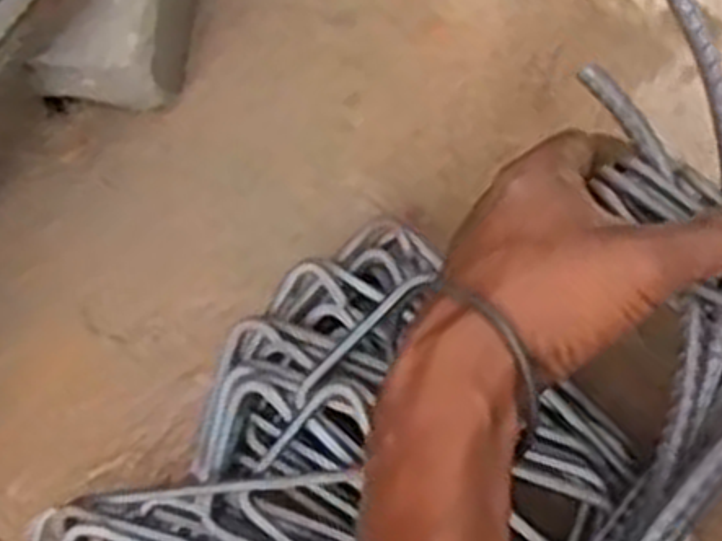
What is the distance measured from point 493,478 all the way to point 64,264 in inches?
11.44

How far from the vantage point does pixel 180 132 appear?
580 mm

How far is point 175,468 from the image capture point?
1.827 feet

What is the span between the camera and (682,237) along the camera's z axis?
383 millimetres

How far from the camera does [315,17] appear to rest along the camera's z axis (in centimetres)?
58.7

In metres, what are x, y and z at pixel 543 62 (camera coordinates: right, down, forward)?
(0.081, -0.092, 0.565)

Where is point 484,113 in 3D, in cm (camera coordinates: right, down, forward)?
(5.4, -6.9, 56.2)

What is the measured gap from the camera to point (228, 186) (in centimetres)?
57.4

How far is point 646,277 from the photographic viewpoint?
0.378 m

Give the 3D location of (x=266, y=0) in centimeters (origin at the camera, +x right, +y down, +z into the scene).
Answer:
(-4.2, -12.3, 59.1)

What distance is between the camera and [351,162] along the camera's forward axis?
568mm

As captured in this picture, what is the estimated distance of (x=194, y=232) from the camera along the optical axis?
1.878ft

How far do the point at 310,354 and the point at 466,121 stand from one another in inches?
5.16

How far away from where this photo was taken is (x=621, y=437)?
48.6 cm
